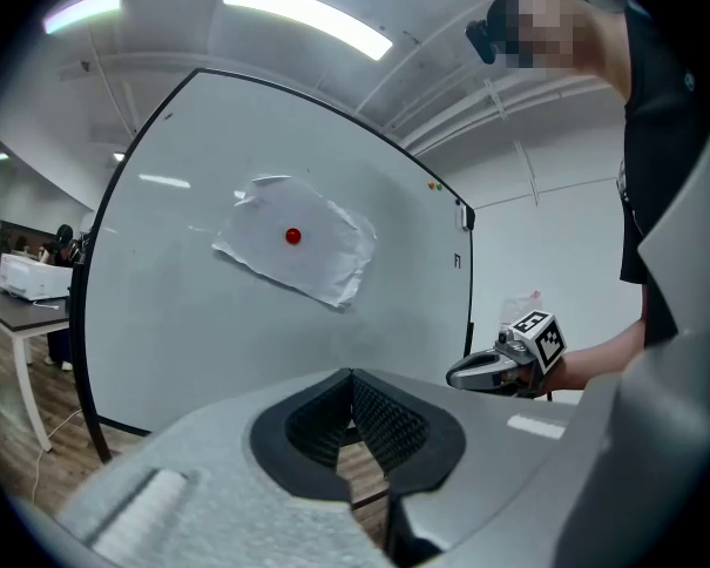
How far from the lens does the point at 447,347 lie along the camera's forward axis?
2.026 ft

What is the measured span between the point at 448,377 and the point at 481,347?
1210 mm

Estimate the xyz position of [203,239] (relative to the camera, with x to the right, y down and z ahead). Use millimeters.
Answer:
(-275, -81, 258)

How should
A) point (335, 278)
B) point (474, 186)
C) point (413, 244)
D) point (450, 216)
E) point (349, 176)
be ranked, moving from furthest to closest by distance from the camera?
point (474, 186) > point (450, 216) > point (413, 244) > point (349, 176) > point (335, 278)

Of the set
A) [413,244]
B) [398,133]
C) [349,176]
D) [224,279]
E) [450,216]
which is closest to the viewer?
[224,279]

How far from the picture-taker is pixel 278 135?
1.075ft

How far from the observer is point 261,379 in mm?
300

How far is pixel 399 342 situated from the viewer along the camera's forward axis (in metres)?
0.48

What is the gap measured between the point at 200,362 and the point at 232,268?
187 millimetres

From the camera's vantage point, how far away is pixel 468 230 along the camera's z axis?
727mm

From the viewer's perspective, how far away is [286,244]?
0.34m

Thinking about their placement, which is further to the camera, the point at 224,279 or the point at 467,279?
the point at 467,279

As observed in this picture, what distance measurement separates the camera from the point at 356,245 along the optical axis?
381 mm

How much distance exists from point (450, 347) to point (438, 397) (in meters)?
0.69

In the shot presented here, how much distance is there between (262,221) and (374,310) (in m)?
0.33

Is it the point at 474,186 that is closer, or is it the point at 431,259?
the point at 431,259

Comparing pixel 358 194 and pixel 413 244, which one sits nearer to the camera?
pixel 358 194

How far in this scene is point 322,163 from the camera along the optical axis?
38.3cm

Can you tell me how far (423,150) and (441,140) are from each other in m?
0.23

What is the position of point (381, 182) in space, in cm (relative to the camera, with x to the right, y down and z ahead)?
(8.1, -30.0, 47.9)

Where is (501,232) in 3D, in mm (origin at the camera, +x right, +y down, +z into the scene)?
(1148, -399, 1135)

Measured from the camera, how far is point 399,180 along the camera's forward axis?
1.703 ft

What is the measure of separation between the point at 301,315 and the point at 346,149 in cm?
45.1
